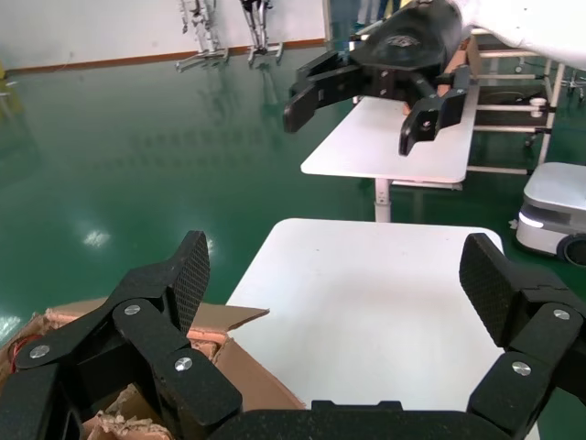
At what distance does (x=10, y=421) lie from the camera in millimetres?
74

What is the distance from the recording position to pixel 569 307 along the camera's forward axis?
0.10 m

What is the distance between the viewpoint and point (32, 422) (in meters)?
0.07

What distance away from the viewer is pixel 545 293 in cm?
11.0

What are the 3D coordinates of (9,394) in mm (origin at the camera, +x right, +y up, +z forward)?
(-56, -34, 80)

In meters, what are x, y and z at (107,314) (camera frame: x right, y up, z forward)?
(-0.049, -0.025, 0.106)

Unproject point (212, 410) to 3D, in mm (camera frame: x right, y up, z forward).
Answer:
(-15, -35, 74)

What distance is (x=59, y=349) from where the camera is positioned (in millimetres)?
93

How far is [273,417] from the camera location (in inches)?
2.65

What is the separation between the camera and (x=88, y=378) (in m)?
0.10

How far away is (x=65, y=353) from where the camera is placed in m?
0.09

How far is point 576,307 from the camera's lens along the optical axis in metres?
0.10
